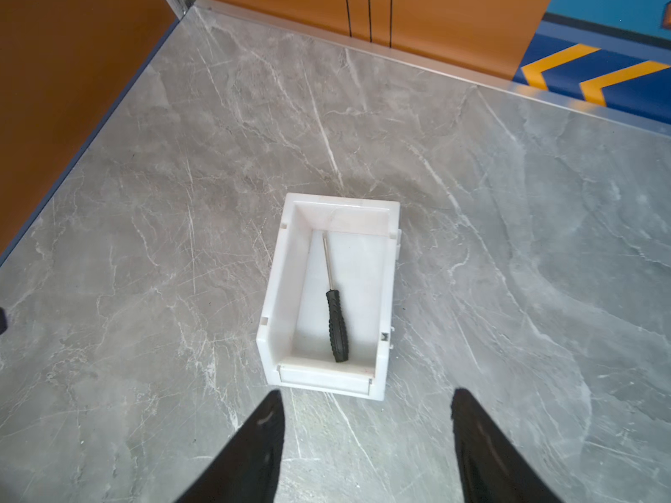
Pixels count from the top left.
The white bin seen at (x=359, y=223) lies to the gripper's left.
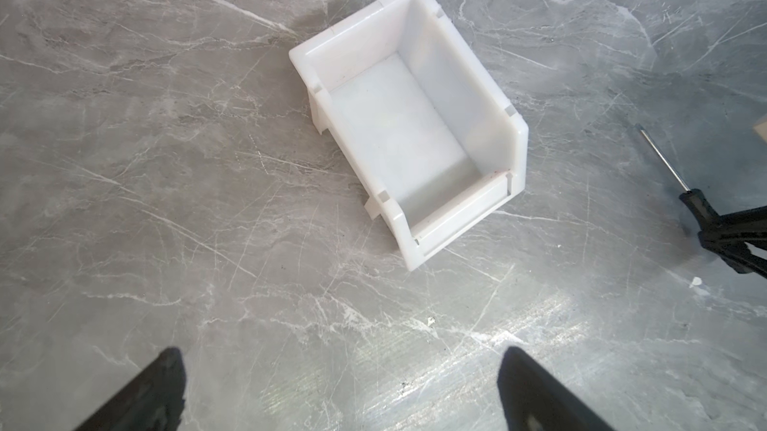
The white bin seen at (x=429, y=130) lies to the gripper's right.
